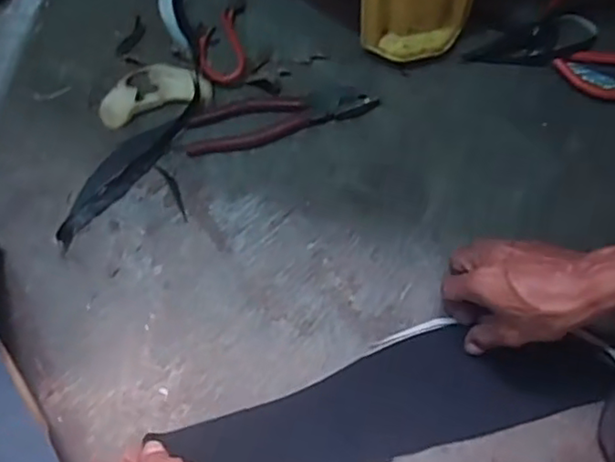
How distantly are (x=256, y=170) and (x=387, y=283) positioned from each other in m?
0.170

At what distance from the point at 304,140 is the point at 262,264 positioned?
0.434ft

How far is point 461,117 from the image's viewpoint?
625 millimetres

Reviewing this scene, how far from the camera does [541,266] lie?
1.603ft

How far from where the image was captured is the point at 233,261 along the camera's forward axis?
1.969 feet

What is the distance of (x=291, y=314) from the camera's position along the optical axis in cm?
58.5

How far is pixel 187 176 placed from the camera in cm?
62.3

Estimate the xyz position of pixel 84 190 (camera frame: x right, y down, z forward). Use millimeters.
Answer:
(-222, -40, 623)

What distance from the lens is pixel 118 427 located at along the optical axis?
56.1 cm

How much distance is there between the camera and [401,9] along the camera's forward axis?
0.578 metres

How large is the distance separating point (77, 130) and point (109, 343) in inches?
8.69

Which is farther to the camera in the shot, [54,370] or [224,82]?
[224,82]

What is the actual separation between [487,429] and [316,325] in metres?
0.176

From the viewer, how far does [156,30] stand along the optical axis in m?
0.655

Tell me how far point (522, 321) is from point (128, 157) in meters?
0.402

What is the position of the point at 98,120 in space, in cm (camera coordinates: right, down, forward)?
(-21.5, -11.4, 64.3)

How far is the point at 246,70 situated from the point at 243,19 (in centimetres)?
6.4

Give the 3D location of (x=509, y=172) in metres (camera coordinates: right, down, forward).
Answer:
(0.193, -0.056, 0.597)

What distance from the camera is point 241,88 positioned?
639 millimetres

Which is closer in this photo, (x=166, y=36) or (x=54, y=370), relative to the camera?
(x=54, y=370)

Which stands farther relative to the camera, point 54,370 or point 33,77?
point 33,77
